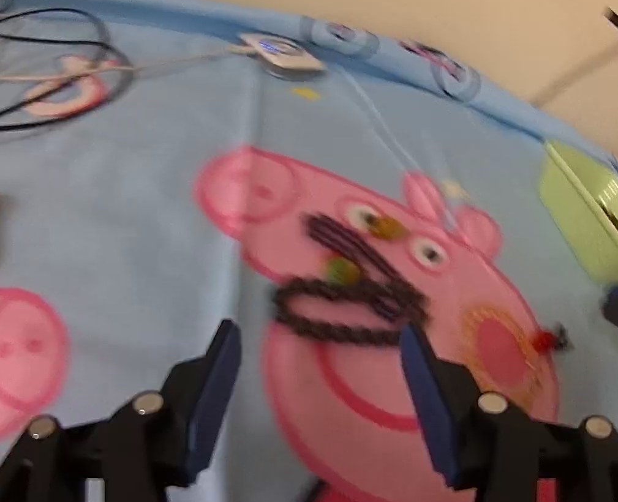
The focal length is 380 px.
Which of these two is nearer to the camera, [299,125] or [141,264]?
[141,264]

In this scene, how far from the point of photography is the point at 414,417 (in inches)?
5.94

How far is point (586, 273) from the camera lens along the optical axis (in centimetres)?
27.4

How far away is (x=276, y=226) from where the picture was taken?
7.85 inches

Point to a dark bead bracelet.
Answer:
[345,311]

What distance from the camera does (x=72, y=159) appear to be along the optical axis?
185 millimetres

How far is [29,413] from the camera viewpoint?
102 millimetres

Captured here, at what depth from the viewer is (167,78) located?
0.881 feet

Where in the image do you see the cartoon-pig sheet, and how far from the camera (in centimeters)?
[143,198], 18.4 centimeters

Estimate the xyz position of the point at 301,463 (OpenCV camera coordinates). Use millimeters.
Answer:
(-3, 80, 127)

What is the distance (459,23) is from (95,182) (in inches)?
17.33

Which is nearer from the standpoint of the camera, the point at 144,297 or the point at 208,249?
the point at 144,297

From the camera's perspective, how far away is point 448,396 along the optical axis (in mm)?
79

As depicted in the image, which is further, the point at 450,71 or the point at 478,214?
the point at 450,71

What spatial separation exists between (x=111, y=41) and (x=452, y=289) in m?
0.366

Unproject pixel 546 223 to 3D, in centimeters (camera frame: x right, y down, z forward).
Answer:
(22.2, -2.5, 30.4)

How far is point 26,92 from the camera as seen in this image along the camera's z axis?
0.211m

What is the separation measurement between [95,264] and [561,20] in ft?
1.921

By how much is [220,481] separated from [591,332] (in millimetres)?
271
